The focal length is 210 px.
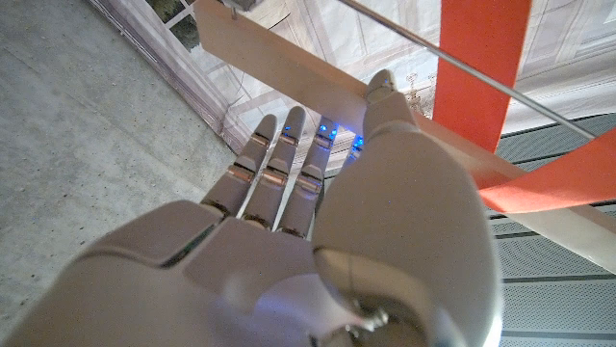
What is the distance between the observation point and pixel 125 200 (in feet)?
1.736

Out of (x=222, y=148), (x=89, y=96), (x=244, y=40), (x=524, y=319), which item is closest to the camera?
(x=244, y=40)

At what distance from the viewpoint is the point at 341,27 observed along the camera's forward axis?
0.492m

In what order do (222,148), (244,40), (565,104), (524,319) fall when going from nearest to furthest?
(244,40) → (565,104) → (222,148) → (524,319)

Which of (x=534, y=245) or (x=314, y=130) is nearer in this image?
(x=314, y=130)

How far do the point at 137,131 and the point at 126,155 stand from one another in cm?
7.3

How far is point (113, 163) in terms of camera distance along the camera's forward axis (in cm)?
51.9

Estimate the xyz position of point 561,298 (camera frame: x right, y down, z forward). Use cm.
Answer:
(117.0, 50.7, 100.3)

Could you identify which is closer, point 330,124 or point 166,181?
point 330,124

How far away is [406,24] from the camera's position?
1.556 feet

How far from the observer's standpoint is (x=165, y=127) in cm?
65.8

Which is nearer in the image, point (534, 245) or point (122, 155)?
point (122, 155)

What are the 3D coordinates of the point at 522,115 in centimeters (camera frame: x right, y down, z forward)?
(60.5, -17.5, 61.5)

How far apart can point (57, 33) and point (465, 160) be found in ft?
2.580

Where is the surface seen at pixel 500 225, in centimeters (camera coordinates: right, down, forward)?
(102.6, 22.1, 116.6)

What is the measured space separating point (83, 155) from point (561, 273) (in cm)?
182.5

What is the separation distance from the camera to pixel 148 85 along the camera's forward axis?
633 millimetres

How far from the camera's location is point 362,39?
1.661ft

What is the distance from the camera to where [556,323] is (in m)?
0.987

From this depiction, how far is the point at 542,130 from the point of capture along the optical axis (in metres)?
1.266

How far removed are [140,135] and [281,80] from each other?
2.086ft

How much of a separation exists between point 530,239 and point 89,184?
1743 millimetres

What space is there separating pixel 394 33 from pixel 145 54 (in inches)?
25.31
